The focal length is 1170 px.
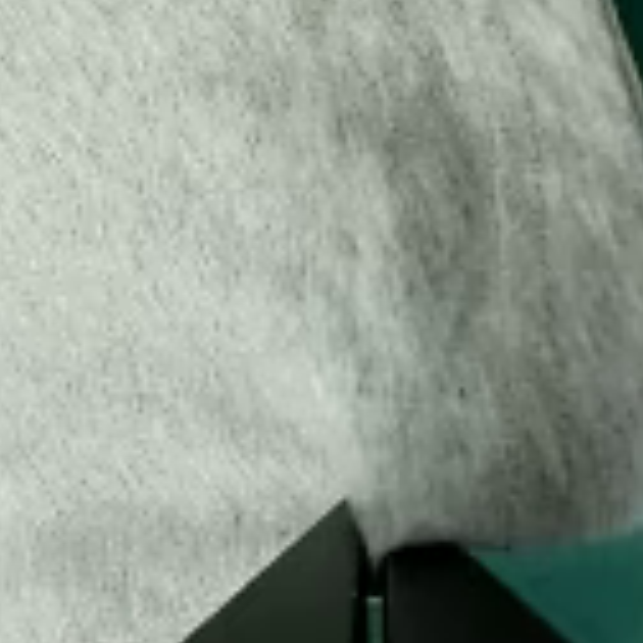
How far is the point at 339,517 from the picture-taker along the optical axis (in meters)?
0.154

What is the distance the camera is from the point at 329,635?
0.402 feet

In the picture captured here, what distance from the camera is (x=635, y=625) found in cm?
21.4

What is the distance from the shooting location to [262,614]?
12.4 cm

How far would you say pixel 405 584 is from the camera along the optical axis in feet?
0.438

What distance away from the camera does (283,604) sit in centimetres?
12.6
